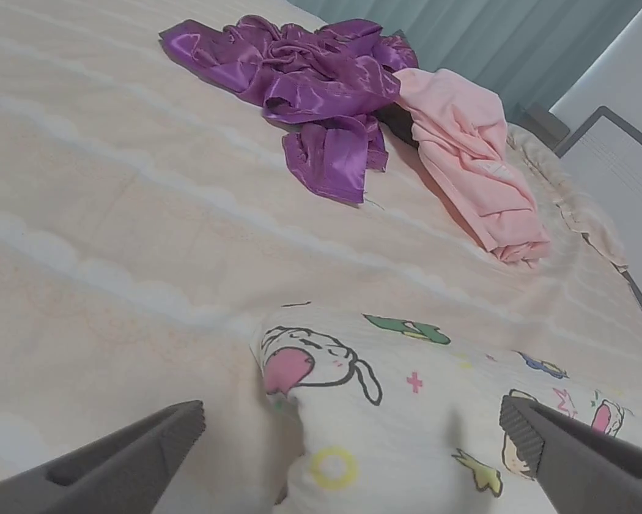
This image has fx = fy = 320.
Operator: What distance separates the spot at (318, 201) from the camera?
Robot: 23.8 cm
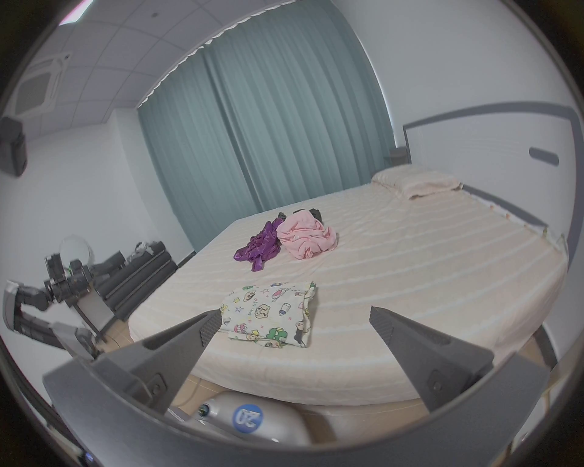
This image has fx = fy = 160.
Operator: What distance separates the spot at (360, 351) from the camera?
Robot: 24.8 cm
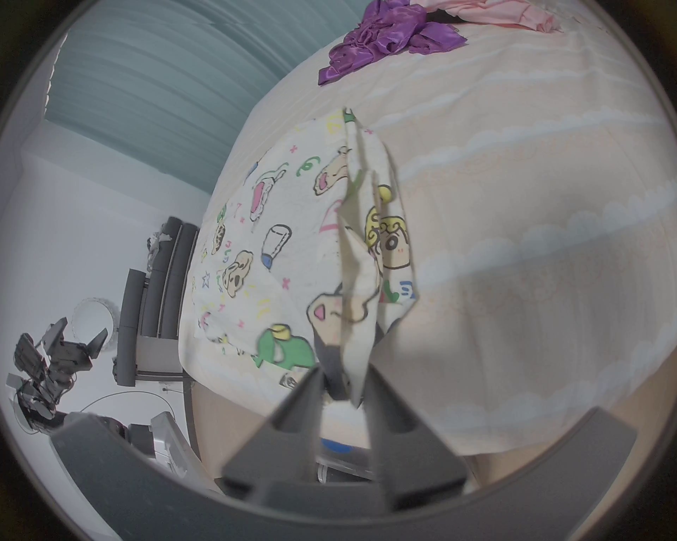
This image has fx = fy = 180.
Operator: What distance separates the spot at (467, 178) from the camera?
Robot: 8.7 cm
